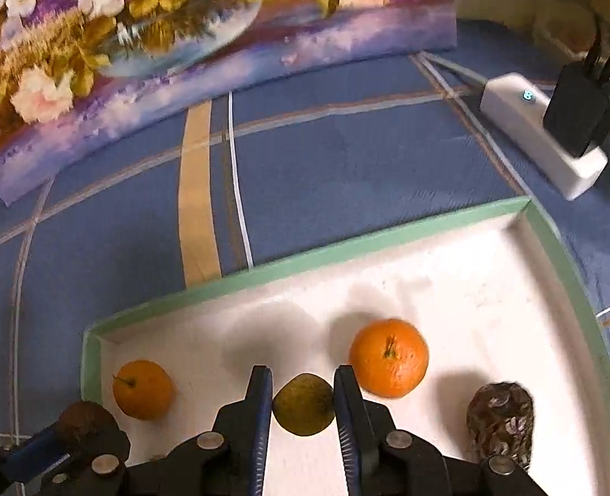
nearest pick (the spot at pixel (x=556, y=281), the spot at pixel (x=306, y=122)): the spot at pixel (x=556, y=281)
viewer distance to the spot at pixel (x=339, y=172): 23.6 cm
the spot at pixel (x=155, y=173) depth estimate: 27.3 cm
the spot at pixel (x=529, y=113) depth value: 21.2 cm
the spot at pixel (x=392, y=107) depth from viewpoint: 26.8 cm
direct distance the spot at pixel (x=529, y=113)–the spot at pixel (x=392, y=107): 11.6 cm
the spot at pixel (x=488, y=134) observed depth: 24.1 cm
the spot at pixel (x=155, y=173) to the spot at pixel (x=556, y=281) dist: 30.7 cm
